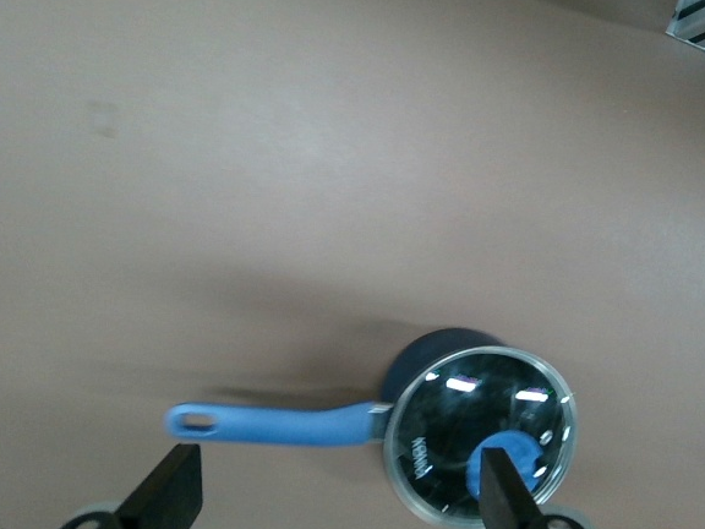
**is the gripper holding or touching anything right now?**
one finger overlaps the knob of the lid, but it's not clear that it's touching it.

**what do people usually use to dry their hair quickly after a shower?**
a hair dryer

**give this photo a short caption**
robot gripper over a lidded pan

**Of the pot at (x=479, y=436) and the surface at (x=414, y=524), which lies nearer to the camera?**
pot at (x=479, y=436)

**Find the distance between the surface at (x=114, y=172) and the surface at (x=145, y=303). Use cm. Digits only.**
12.2

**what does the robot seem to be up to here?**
it looks like it's reaching for the cookware, maybe to handle the lid.

**How far apart, point to point, are the pot at (x=479, y=436) and the surface at (x=116, y=78) (cm)? Digits only.**
45.3

